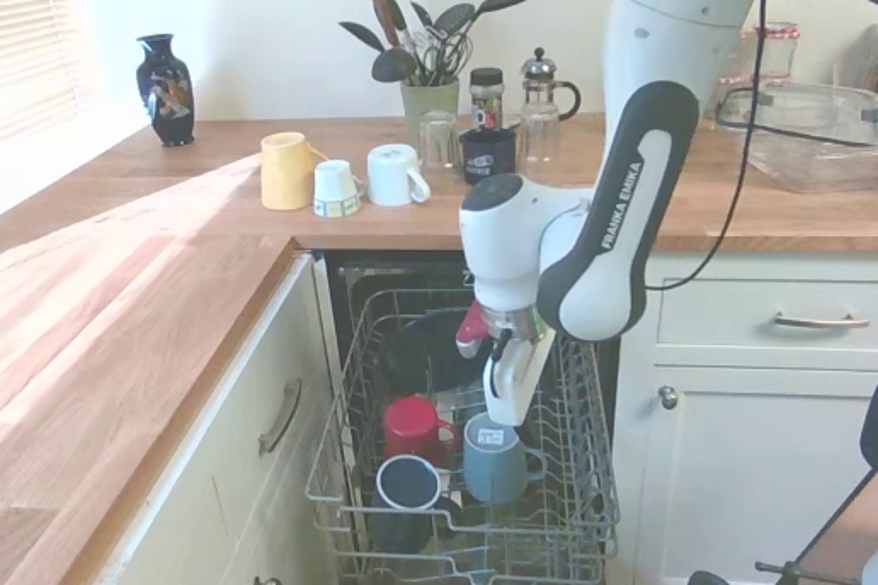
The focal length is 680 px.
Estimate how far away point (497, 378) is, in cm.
72.4
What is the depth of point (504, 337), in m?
0.745
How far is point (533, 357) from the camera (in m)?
0.785
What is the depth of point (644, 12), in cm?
55.9
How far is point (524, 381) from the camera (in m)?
0.759
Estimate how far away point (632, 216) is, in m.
0.584
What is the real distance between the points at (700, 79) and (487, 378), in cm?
37.5
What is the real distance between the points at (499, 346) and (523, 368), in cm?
5.0
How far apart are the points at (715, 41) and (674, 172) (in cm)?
11.1
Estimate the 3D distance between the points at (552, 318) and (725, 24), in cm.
29.6
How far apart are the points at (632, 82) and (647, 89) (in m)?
0.016
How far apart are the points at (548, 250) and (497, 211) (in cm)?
6.4
